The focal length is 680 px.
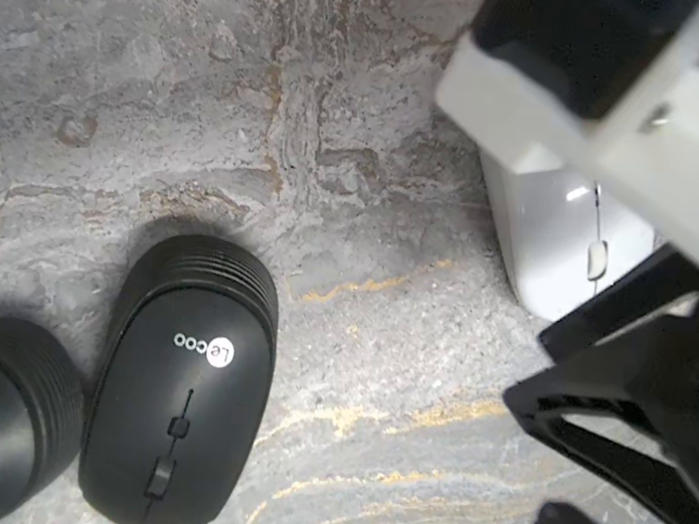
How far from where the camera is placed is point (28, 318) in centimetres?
22.8

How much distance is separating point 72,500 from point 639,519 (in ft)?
0.77

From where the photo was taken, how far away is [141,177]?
236mm

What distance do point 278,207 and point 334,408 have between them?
0.251 ft

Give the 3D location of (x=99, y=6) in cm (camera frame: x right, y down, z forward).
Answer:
(-9.1, -8.7, 22.4)

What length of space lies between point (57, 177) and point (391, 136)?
5.07 inches

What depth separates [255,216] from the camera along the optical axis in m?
0.25

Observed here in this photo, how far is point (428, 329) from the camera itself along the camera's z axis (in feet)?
0.93

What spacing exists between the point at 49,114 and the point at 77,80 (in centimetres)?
1.5

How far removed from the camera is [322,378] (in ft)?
0.89

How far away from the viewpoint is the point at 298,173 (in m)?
0.26

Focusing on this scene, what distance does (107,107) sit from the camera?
0.23m

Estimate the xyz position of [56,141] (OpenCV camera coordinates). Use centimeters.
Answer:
(-10.5, -4.0, 22.4)

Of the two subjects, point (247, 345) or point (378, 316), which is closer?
point (247, 345)

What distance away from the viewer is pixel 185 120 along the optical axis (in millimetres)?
240

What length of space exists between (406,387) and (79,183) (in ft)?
0.48

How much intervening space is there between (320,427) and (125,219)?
0.11 metres

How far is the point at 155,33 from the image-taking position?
232mm

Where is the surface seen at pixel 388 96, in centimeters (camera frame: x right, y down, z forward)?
(1.3, -6.2, 26.8)
